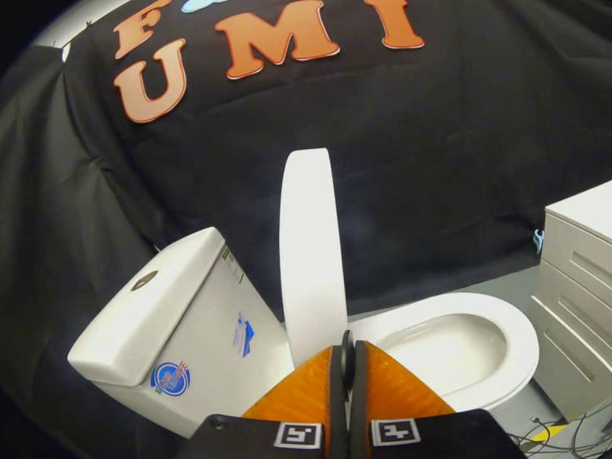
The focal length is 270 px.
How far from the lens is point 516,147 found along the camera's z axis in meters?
0.84

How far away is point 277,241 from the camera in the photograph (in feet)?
3.56

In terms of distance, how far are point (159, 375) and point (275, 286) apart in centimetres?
101.0

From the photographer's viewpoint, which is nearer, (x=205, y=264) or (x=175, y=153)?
(x=205, y=264)

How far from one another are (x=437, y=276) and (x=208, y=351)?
114.2 centimetres

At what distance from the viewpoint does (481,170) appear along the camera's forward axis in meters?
0.91

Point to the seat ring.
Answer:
[514,346]

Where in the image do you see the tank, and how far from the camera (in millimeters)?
(173, 321), 255 millimeters

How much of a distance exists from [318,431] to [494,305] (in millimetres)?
550

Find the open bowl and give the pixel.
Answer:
(452, 351)

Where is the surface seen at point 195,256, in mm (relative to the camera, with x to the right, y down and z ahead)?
(-163, 42, 375)

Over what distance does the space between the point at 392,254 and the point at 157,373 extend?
1.05 metres

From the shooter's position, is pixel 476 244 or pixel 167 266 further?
pixel 476 244

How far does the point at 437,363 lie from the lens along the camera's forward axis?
1.594 ft

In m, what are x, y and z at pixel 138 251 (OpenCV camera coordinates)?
(-0.661, 0.086, 0.919)

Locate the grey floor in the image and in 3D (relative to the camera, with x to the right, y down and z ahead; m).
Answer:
(514, 284), at (1.003, 0.302, 1.013)

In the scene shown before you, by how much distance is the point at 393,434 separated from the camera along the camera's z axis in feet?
0.18

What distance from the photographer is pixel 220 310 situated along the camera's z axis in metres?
0.37

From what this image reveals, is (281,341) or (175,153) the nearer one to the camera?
(281,341)

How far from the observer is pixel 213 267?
16.29 inches

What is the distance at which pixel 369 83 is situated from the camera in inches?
31.47
